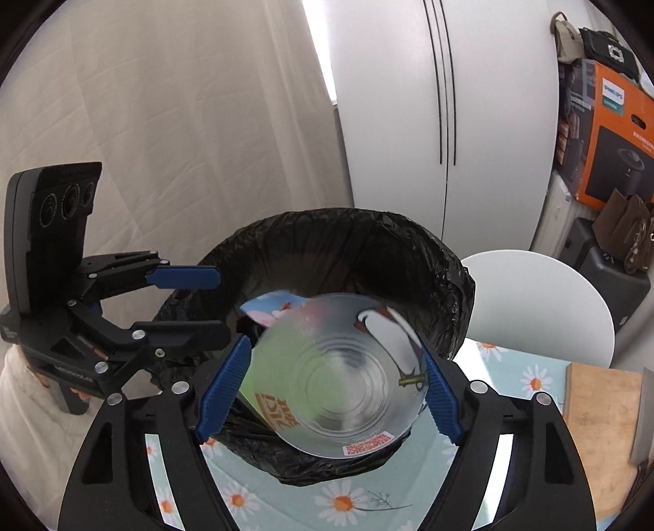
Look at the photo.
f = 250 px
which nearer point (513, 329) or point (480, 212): point (513, 329)
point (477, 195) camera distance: 97.5 cm
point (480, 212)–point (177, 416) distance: 128.1 cm
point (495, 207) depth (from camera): 95.9 cm
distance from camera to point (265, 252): 28.3 cm
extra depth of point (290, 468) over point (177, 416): 4.1 cm
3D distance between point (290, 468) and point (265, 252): 22.7 cm
